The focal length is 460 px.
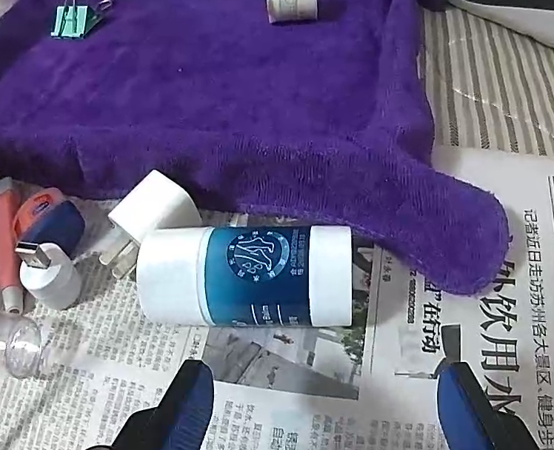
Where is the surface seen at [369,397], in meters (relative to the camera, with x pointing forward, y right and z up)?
(0.149, 0.032, -0.060)

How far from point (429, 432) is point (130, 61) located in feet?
0.907

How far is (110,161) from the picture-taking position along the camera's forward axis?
0.196m

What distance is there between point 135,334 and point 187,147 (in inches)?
3.09

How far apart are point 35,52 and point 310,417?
0.344 metres

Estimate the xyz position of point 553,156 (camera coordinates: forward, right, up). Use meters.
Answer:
(0.200, 0.140, 0.037)

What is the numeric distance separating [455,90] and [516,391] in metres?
0.168

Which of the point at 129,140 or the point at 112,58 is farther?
the point at 112,58

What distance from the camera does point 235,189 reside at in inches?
7.51

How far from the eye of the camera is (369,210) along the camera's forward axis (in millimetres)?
173

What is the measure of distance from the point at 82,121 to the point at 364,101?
0.164 metres

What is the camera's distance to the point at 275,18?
0.274 meters

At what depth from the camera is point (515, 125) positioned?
0.214 meters

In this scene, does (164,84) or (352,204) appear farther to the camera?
(164,84)

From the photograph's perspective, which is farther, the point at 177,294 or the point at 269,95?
the point at 269,95

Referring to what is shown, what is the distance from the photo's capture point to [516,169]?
0.630ft

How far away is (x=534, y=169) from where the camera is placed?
0.189 meters

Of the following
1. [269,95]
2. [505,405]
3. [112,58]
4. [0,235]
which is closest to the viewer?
[505,405]

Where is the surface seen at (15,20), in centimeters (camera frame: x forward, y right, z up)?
(32.1, -23.1, 17.9)

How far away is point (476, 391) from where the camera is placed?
0.303 ft

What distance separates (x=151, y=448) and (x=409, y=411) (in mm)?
98

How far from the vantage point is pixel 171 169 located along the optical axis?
190mm

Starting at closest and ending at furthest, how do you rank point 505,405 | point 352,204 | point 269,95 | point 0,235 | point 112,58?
point 505,405, point 352,204, point 0,235, point 269,95, point 112,58
